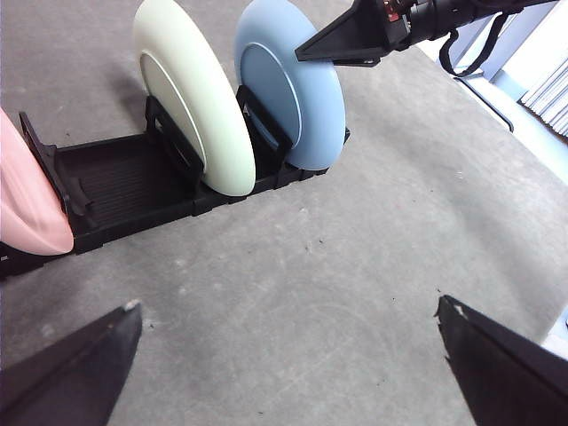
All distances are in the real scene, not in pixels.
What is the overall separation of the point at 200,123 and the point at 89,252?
0.538 feet

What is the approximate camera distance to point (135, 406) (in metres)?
0.317

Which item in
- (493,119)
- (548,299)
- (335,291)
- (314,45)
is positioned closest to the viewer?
(314,45)

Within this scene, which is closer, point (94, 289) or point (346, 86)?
point (94, 289)

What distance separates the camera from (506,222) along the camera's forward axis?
2.200 feet

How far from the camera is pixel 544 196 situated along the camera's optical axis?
775mm

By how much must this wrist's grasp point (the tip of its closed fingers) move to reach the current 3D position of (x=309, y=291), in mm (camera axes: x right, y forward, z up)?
(19, 314, -55)

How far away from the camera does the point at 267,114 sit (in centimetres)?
47.3

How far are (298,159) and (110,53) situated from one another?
312mm

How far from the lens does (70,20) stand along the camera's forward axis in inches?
22.31

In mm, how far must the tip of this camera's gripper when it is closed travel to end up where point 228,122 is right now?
227

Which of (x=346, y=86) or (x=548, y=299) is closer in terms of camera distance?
(x=548, y=299)

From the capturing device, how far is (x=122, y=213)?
16.09 inches

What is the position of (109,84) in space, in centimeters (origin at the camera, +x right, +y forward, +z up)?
(-23.2, 51.8, 16.5)

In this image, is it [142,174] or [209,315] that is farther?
[142,174]

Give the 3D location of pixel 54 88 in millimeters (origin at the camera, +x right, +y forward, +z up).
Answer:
(-280, 481, 149)

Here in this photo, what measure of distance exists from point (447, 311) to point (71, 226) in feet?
1.163

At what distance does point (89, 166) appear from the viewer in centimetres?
42.7

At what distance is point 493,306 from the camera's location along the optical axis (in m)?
0.536

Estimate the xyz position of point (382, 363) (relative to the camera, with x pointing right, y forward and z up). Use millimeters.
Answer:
(94, 416, -154)

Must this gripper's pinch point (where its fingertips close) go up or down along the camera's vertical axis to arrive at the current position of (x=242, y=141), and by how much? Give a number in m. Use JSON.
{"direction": "up", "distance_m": 0.089}

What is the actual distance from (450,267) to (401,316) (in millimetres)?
133

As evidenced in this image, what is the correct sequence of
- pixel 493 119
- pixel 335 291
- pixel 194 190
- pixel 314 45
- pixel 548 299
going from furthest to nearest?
pixel 493 119, pixel 548 299, pixel 335 291, pixel 194 190, pixel 314 45

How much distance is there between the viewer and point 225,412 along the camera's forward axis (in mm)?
337

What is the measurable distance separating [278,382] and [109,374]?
28.6 centimetres

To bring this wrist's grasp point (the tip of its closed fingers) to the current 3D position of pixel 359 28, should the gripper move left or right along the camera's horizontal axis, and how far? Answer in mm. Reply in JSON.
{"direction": "right", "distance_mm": 59}

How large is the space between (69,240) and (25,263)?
0.041 meters
